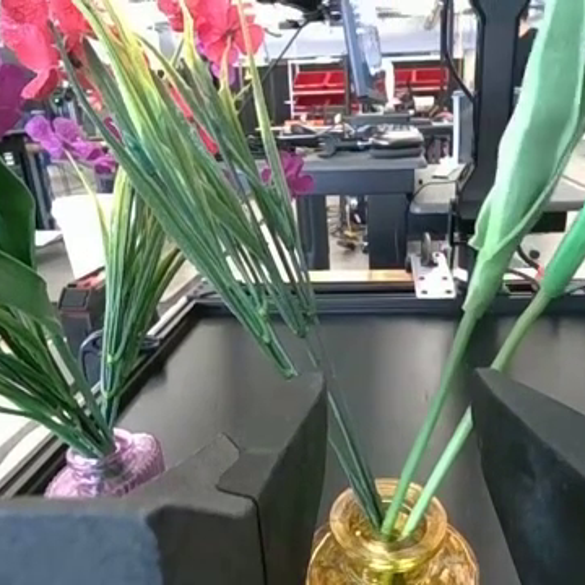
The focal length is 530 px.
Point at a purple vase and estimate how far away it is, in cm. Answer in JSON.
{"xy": [91, 478], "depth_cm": 27.2}
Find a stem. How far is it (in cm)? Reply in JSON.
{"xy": [387, 527], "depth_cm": 19.7}
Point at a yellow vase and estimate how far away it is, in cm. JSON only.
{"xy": [431, 559], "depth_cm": 19.1}
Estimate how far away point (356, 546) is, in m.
0.196
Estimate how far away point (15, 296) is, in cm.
18.5
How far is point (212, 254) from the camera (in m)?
0.163
